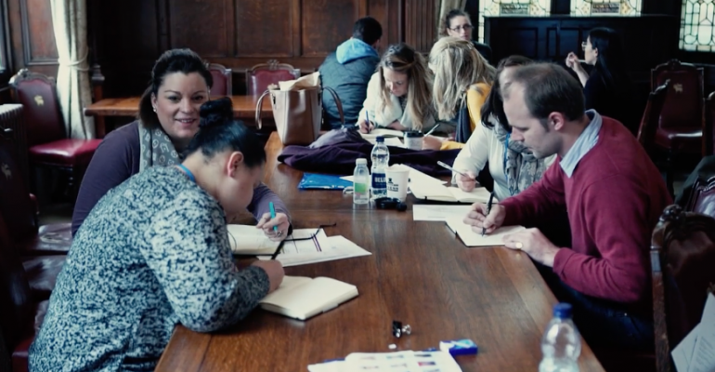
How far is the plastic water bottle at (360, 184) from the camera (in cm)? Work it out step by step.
Edge pixels: (361, 158), (361, 204)
Real size ≈ 16.1 cm
Size in pixels = 204 − 158 = 46 px
Focal length ≈ 810 px
Depth = focal length × real size / size in pixels = 810 × 16.1 / 46 = 283.5 cm
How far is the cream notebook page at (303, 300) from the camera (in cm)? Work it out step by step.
Edge pixels: (266, 295), (354, 297)
Real size ≈ 20.3 cm
Size in pixels = √((354 − 266)² + (297 − 295)²) = 88 px
Depth = focal length × real size / size in pixels = 810 × 20.3 / 88 = 186.9 cm
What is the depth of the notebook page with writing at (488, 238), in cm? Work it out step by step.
Edge pixels: (447, 217), (523, 229)
Real size ≈ 23.0 cm
Size in pixels = √((523 − 447)² + (229 − 217)²) = 77 px
Depth = focal length × real size / size in pixels = 810 × 23.0 / 77 = 241.9 cm
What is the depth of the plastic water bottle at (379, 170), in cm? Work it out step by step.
Edge pixels: (380, 135), (380, 197)
Real size ≈ 22.1 cm
Size in pixels = 197 − 135 = 62 px
Depth = focal length × real size / size in pixels = 810 × 22.1 / 62 = 288.7 cm
